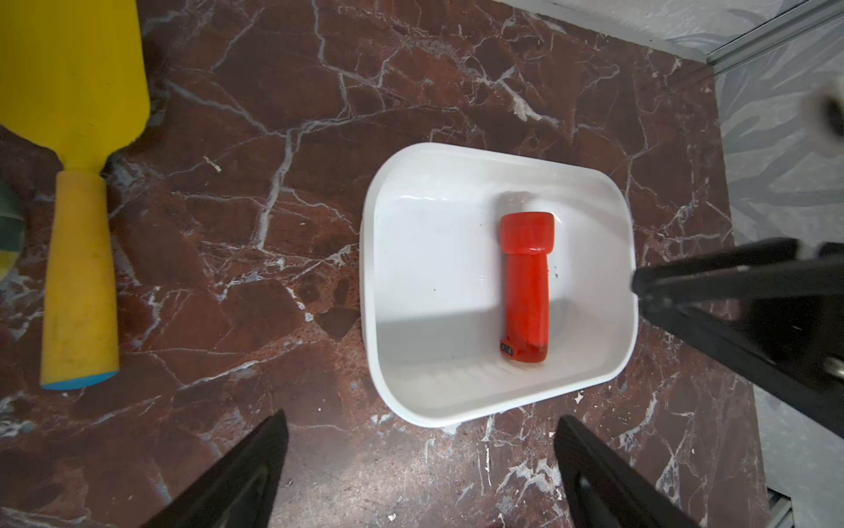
How far is the yellow shovel at column 74, row 100 from my fingertips?
Options: 13 in | 9 in | 19 in
9 in
